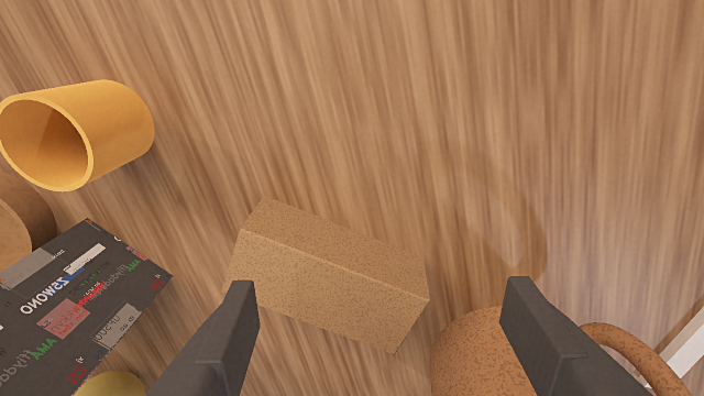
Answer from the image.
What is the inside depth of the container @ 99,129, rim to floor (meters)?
0.035 m

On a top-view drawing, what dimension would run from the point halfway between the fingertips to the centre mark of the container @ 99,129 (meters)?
0.139 m

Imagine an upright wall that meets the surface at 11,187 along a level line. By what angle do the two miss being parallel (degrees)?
5°

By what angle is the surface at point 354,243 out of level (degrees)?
90°

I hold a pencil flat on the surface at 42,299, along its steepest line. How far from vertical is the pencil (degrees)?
0°

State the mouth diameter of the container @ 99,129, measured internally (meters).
0.035 m

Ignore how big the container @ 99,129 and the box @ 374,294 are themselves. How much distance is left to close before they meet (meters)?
0.060 m

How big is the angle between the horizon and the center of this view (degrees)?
65°

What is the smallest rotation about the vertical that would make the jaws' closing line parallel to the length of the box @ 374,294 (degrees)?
22°

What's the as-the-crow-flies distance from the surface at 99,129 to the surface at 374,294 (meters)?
0.132 m

